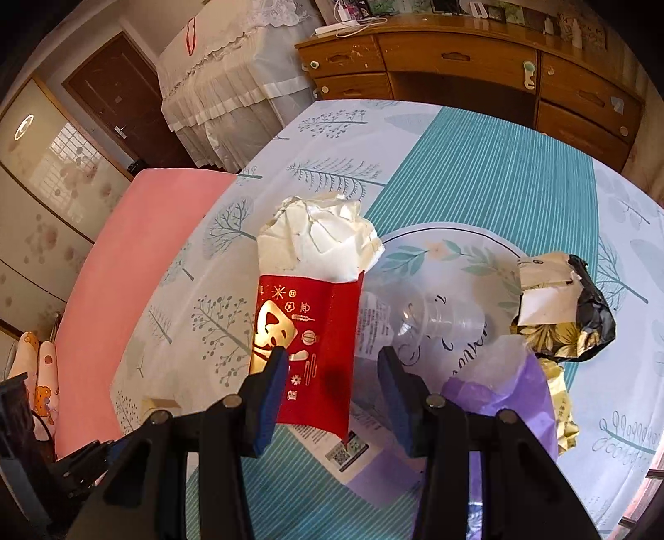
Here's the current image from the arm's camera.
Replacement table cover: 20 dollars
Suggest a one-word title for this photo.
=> Clutter
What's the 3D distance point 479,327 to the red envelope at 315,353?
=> 10 centimeters
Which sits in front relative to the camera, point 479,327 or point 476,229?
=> point 479,327
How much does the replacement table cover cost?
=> The replacement table cover costs 20 dollars.
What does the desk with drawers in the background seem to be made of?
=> It seems to be made of wood.
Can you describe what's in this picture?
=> Two dark gripper fingers reach over a table with a leaf-patterned cover, where a red packet, a clear plastic bottle and crumpled wrappers are lying, with a pink seat and a wooden desk beyond.
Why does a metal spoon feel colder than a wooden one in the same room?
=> Metal conducts heat away from your hand faster than wood does.
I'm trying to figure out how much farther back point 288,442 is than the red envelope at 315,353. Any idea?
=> 3 centimeters
